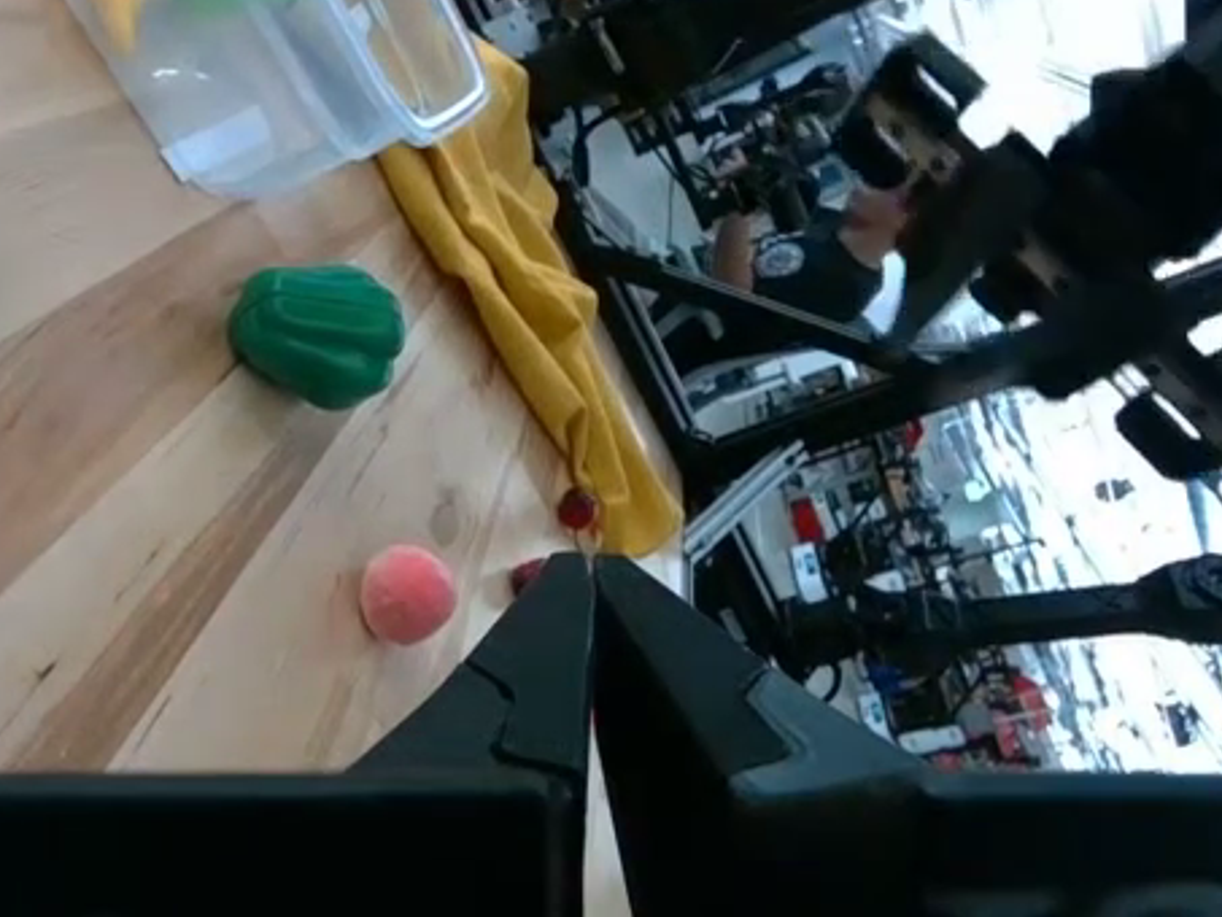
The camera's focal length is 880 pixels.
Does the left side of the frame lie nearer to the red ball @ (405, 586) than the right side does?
yes

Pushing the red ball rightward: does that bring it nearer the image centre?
yes

